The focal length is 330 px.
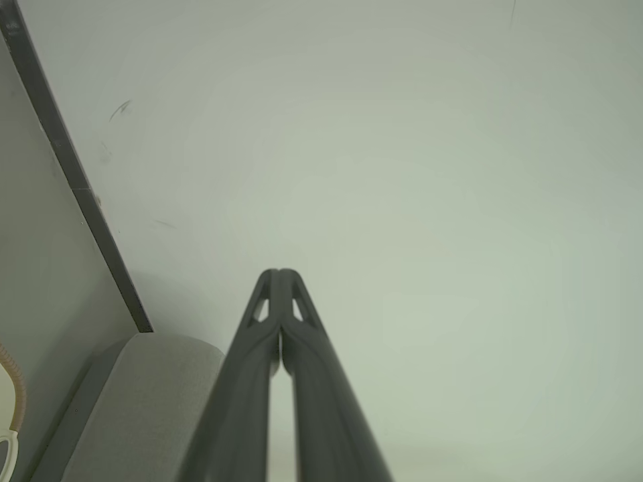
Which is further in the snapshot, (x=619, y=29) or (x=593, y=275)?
(x=593, y=275)

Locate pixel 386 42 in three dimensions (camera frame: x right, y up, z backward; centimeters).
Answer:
(7.7, 23.7, -40.3)

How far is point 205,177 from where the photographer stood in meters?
0.483

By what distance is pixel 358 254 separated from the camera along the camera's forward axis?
0.538 meters

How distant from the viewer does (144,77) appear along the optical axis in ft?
1.380

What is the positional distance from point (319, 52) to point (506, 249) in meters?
0.396

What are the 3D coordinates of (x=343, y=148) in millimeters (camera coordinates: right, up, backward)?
(29, 127, -458)

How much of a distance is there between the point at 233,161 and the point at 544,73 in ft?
1.338

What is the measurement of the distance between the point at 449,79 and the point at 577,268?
1.217 feet

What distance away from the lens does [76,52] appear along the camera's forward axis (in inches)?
15.97

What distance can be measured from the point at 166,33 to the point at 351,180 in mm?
308

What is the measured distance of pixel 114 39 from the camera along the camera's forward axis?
1.311ft

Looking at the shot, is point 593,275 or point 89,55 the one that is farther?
point 593,275

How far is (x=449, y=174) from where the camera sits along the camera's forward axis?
468 mm

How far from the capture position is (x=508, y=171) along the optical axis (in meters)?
0.473

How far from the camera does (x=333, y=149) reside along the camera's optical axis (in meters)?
0.459

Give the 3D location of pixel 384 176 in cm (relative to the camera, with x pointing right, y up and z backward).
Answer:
(8.7, 9.0, -47.0)

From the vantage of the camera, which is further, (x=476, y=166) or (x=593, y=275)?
(x=593, y=275)

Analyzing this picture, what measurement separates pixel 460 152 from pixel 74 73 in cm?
54.0

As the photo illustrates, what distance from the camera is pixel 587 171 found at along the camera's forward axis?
47.7cm

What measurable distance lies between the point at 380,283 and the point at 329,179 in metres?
0.203
